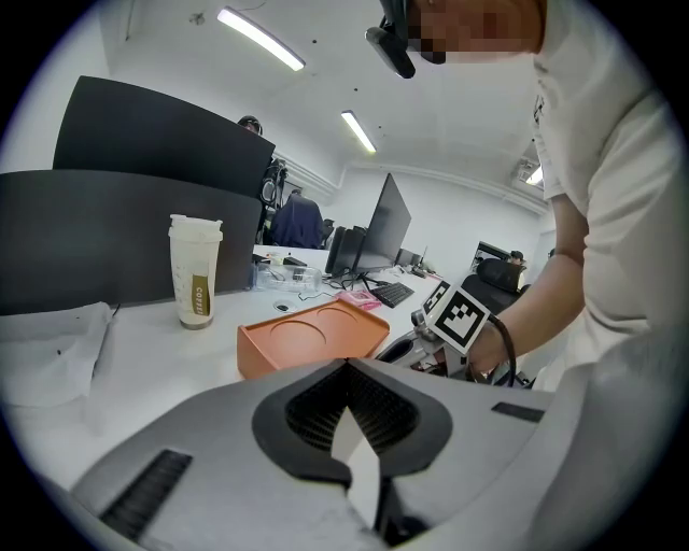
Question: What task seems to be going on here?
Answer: Someone seems to be using hand-held grippers at a desk, perhaps to put the white cup into the orange holder.

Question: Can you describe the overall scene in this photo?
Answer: This is a bright office with white walls and strip lights on the ceiling. A white desk holds a white cup, an orange tray-like holder with round recesses, a keyboard and a monitor. A person in a white top stands at the right, with a device bearing a black-and-white square marker by their hand.

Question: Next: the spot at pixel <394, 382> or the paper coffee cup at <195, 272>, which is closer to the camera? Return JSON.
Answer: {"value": "spot at pixel <394, 382>"}

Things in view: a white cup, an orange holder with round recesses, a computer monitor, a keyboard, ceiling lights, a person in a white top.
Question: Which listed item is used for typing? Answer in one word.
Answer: Keyboard

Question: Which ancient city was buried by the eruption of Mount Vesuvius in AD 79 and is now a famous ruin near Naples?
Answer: The city was Pompeii.

